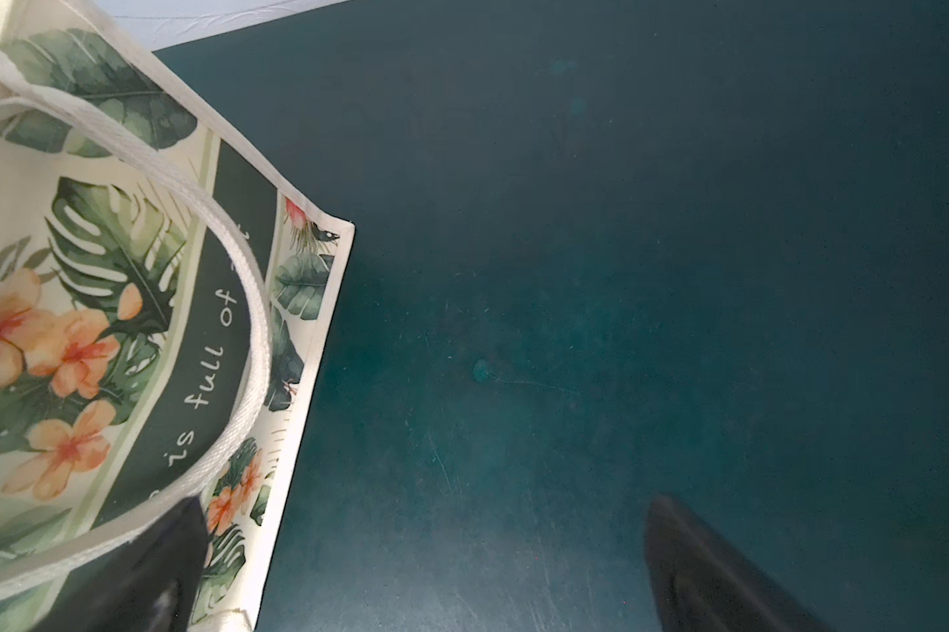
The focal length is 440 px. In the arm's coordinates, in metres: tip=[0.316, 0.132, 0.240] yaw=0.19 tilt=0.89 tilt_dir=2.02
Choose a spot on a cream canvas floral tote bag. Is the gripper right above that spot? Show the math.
Cream canvas floral tote bag: at (82, 381)
Spot straight below the gripper: (513, 490)
Gap right in the picture: about -0.168 m
Gap up in the picture: about 0.043 m
Picture right, in the arm's axes = (cos(yaw), sin(yaw)) = (cos(0.19), sin(0.19)) = (0.982, 0.189)
Picture up, in the arm's axes = (-sin(yaw), cos(yaw)) = (-0.189, 0.982)
Move = gap right * picture right + gap up * picture up = -0.168 * (0.982, 0.189) + 0.043 * (-0.189, 0.982) = (-0.173, 0.010) m
New position = tip + move = (0.316, 0.132) + (-0.173, 0.010) = (0.143, 0.142) m
Length of the move = sqrt((-0.173)^2 + 0.010^2) = 0.173 m
Lined up (within 0.02 m)? 0.173 >= 0.02, so no
